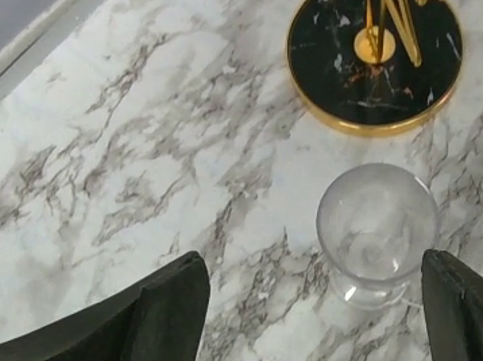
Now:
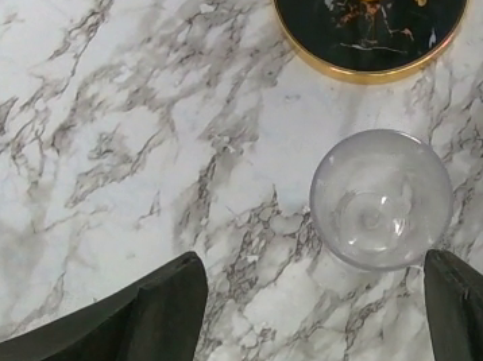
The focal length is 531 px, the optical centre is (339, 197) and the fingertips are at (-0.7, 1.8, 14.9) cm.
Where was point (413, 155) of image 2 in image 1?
[406, 189]
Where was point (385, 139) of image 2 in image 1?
[382, 175]
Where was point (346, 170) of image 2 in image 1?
[349, 204]
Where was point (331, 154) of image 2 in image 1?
[335, 187]
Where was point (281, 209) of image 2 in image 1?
[291, 250]
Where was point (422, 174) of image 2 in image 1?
[419, 212]
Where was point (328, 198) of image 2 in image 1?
[332, 228]
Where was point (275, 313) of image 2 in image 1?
[283, 347]
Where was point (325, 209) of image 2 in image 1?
[330, 238]
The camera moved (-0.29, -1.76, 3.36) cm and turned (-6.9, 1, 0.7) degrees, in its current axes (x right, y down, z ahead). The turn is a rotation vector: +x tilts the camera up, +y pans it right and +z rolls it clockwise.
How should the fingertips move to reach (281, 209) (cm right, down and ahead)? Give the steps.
In image 1: (291, 250)
Lens distortion: small
Without the rotation = (291, 250) rotated by (6.9, -1, -0.7) degrees = (282, 187)
Parallax in y = 187 - 209 = -22 px
Pixels from centre = 187 - 197 = -10 px
Depth = (focal length × move down - pixels from centre × move ahead) / parallax = (531 × (-1.76) - (-10) × 3.36) / (-22) = (-934.56 - (-33.6)) / (-22) = -900.96 / (-22) = 41.0 cm
Right of the camera = (x - centre x) × depth / focal length = (281 - 339) × 41.0 / 531 = -4.5 cm
Down from the camera = (y - centre y) × depth / focal length = (209 - 197) × 41.0 / 531 = 0.9 cm
From the fingertips = (right, down, depth) - fingertips = (-4.5, 0.9, 41.0) - (-0.7, 1.8, 14.9) = (-3.8, -0.9, 26.1) cm
Would the fingertips close on that exact spot? no
